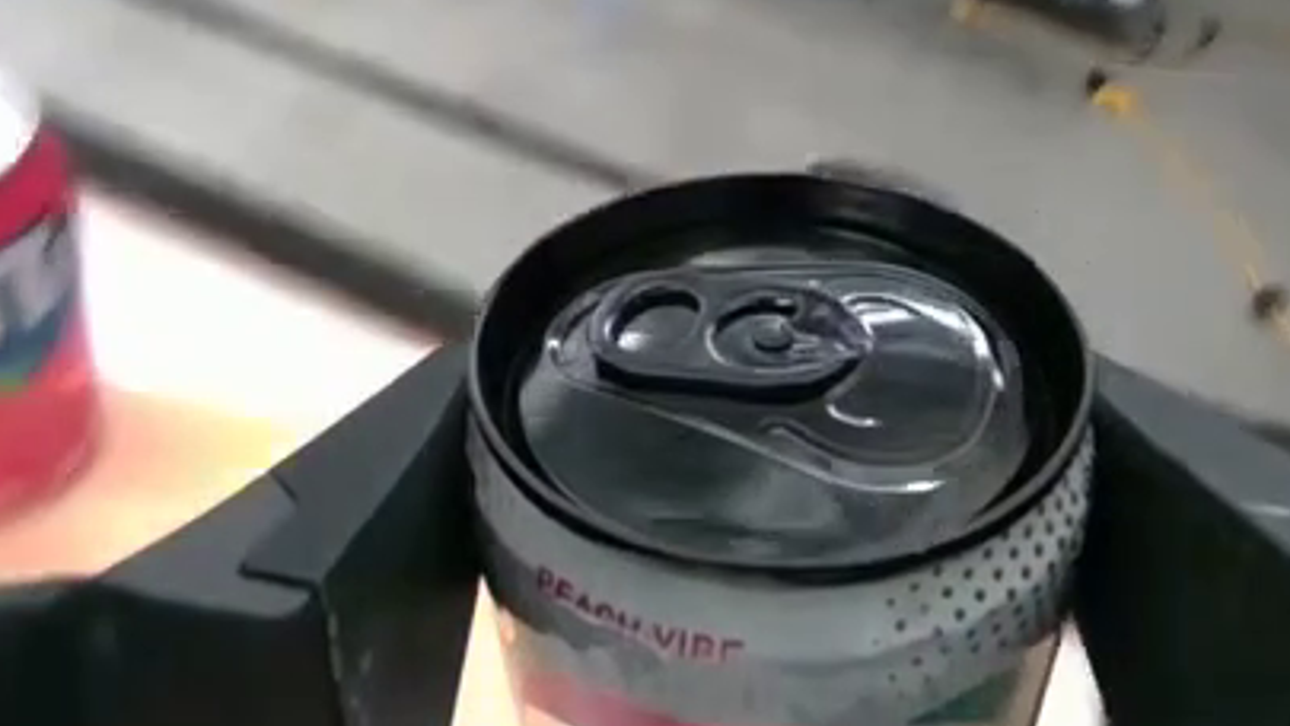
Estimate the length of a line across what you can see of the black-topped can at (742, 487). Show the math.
Real size ≈ 5.0 cm
Endpoints: (479, 487), (1087, 487)
Size in the image = 1087 − 479 = 608 px
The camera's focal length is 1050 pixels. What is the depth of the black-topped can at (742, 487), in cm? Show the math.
Depth = focal length × real size ÷ size in the image = 1050 × 5.0 ÷ 608 = 8.6 cm
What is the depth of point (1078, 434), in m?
0.08
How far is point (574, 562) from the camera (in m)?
0.08
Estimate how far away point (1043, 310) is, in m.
0.10
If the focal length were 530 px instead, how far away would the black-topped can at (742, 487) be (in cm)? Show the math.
Depth = focal length × real size ÷ size in the image = 530 × 5.0 ÷ 608 = 4.4 cm
